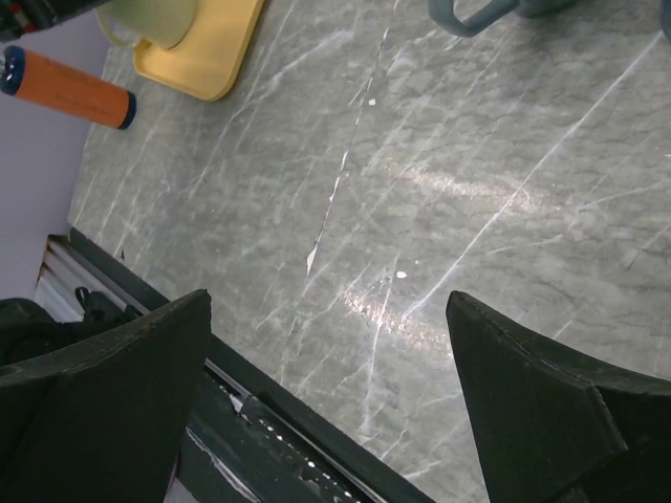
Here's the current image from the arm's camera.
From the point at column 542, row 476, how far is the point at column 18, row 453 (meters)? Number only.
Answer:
0.090
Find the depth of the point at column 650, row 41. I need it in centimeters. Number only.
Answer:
23.0
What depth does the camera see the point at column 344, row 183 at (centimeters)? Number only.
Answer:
34.4
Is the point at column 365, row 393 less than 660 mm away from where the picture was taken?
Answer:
Yes.
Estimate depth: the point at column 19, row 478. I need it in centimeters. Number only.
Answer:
6.7
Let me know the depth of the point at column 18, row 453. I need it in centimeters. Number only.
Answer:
6.4
